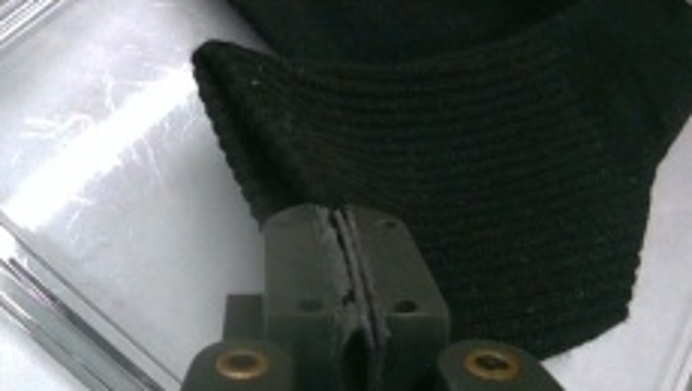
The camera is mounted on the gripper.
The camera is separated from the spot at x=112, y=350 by 4.8 inches.
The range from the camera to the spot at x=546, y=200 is 5.9 inches.
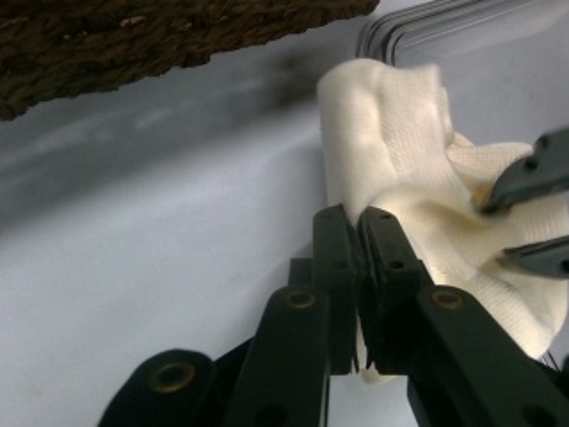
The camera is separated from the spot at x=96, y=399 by 4.0 inches.
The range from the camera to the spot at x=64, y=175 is 4.4 inches.
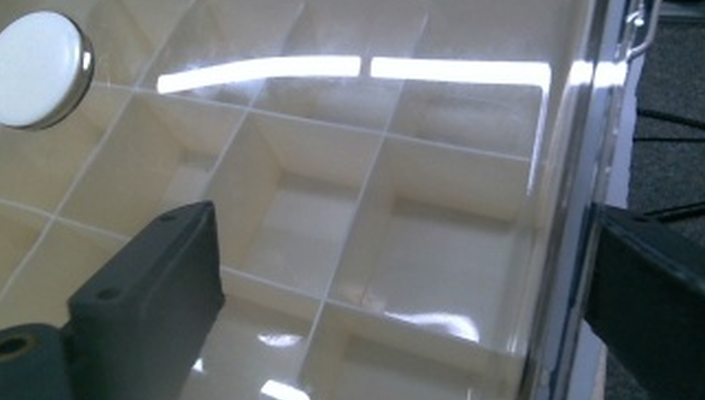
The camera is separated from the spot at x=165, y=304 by 2.9 inches.
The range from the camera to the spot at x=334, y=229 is 8.3 inches.
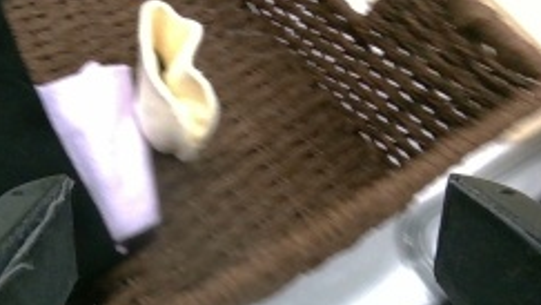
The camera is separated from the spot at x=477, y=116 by 9.4 inches.
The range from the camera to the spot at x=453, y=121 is 9.8 inches.
